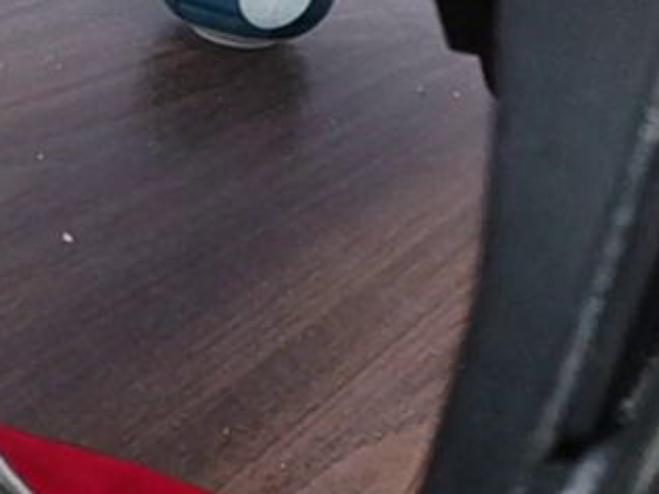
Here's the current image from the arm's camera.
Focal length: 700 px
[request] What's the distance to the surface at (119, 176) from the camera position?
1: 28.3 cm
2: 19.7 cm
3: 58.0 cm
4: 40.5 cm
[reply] 1: 28.3 cm
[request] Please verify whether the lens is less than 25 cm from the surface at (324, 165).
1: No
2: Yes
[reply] 1: No
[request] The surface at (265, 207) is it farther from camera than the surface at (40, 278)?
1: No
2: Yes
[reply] 2: Yes
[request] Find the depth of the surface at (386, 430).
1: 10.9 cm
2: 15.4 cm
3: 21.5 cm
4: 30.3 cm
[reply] 3: 21.5 cm
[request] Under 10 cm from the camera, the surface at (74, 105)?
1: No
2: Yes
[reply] 1: No
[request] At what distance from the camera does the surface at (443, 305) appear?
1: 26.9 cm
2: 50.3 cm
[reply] 1: 26.9 cm
